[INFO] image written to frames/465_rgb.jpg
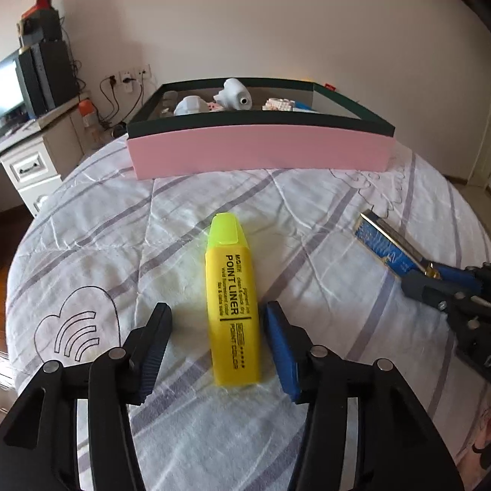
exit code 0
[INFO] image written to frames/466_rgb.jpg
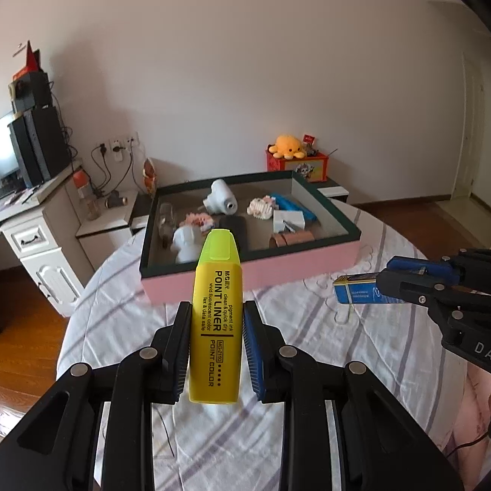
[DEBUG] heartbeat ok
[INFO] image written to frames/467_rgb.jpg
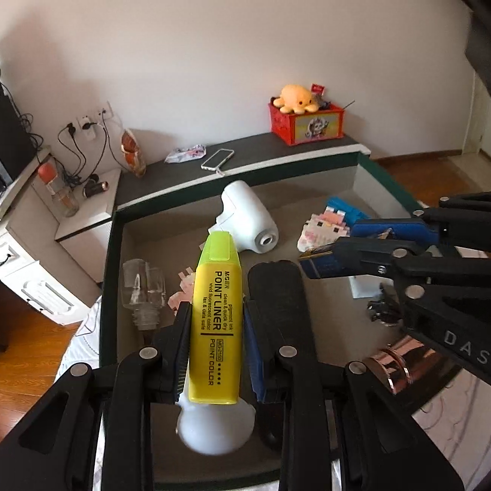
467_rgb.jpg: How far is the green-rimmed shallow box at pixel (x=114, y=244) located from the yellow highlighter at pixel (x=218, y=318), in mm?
128 millimeters
